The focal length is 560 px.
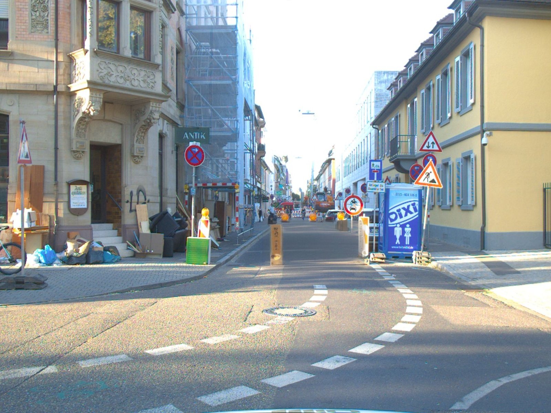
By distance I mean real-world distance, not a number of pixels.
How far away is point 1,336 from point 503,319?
262 inches

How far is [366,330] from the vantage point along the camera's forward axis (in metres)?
7.05

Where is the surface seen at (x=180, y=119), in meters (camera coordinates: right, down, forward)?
(-3.91, -3.43, 23.01)

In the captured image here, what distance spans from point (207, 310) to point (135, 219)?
9.38m

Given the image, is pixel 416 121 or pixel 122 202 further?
pixel 416 121

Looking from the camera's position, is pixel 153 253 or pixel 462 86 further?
pixel 462 86

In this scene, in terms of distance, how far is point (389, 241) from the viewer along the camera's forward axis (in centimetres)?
1734

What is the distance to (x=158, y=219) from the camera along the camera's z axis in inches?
679

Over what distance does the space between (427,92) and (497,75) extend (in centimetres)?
903

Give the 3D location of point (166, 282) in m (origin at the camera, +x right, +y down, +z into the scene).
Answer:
(-2.21, 1.48, 11.36)

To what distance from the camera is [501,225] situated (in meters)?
18.7

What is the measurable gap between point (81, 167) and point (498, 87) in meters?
13.6

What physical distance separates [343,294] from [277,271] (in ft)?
13.7

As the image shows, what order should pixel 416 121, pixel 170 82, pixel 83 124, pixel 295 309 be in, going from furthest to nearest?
pixel 416 121 → pixel 170 82 → pixel 83 124 → pixel 295 309

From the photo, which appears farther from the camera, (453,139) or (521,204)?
(453,139)

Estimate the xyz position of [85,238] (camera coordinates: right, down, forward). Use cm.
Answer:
(-537, 86, 1585)

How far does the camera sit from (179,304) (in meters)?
9.09

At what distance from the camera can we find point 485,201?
18.9 metres

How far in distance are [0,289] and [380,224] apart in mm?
11672

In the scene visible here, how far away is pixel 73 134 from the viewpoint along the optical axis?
15562 mm

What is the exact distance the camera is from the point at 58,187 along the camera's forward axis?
50.3ft

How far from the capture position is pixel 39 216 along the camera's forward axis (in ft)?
49.9

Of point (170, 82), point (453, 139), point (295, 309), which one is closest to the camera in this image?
point (295, 309)
